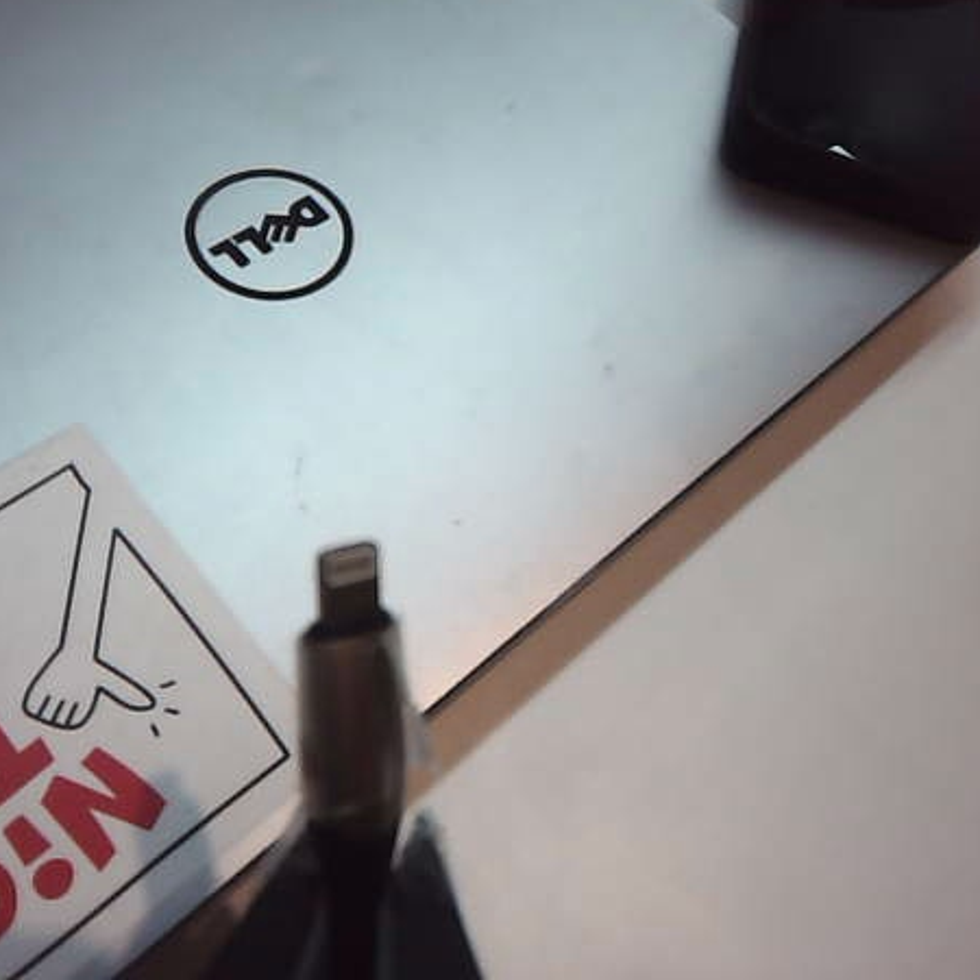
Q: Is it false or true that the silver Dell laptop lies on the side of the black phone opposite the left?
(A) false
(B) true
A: A
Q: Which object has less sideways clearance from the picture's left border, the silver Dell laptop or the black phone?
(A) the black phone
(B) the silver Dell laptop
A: B
